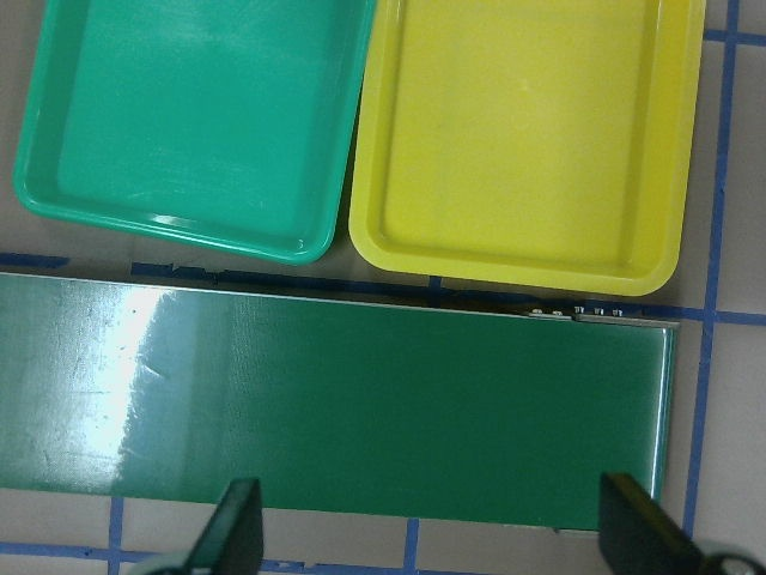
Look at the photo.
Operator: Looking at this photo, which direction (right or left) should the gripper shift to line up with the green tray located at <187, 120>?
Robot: Left
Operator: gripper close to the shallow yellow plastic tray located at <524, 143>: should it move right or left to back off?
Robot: Left
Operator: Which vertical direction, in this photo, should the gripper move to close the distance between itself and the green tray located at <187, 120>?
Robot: Up
